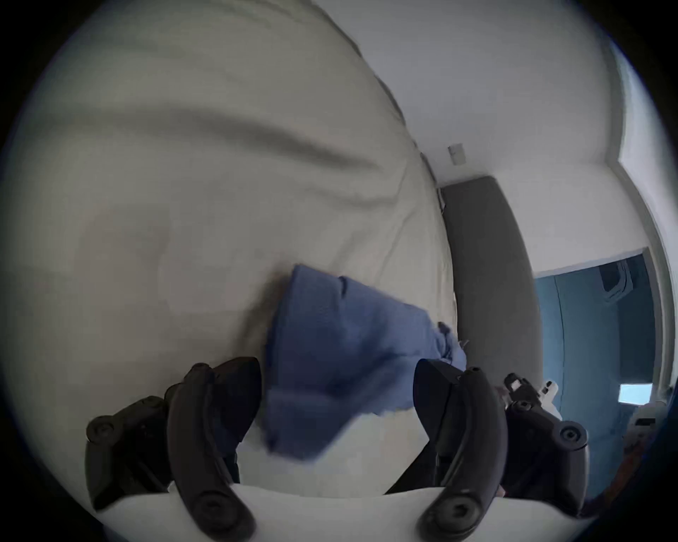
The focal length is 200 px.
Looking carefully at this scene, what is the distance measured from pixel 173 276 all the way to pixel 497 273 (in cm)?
123.5

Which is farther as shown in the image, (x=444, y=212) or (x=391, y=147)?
(x=444, y=212)

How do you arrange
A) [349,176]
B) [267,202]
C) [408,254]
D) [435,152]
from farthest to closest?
1. [435,152]
2. [408,254]
3. [349,176]
4. [267,202]

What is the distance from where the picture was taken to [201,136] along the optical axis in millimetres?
78

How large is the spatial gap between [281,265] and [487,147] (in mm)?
1574

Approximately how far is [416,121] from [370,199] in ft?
3.826

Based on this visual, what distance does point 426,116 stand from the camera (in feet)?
2.945

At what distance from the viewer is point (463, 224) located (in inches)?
44.27

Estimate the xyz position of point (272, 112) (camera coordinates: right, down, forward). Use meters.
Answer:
(-0.054, -0.131, 0.125)

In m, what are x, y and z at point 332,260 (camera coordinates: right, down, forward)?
(-0.005, -0.009, 0.162)

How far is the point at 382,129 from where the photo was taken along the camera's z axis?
0.397 metres

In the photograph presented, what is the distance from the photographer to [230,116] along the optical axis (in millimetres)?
93

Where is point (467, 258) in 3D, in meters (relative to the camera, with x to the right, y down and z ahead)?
(0.754, -0.079, 1.030)

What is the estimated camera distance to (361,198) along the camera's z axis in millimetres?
223

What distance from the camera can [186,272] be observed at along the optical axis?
0.072 metres

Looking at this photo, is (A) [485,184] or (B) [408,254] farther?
(A) [485,184]

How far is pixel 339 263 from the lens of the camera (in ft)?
0.550

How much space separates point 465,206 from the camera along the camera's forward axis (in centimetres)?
115.9

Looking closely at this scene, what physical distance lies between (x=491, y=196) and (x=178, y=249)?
156.7 cm

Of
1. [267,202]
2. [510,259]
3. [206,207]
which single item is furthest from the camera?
[510,259]

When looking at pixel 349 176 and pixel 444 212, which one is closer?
pixel 349 176

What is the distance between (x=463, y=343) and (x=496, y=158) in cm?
127.9

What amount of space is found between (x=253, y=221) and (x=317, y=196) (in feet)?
0.226
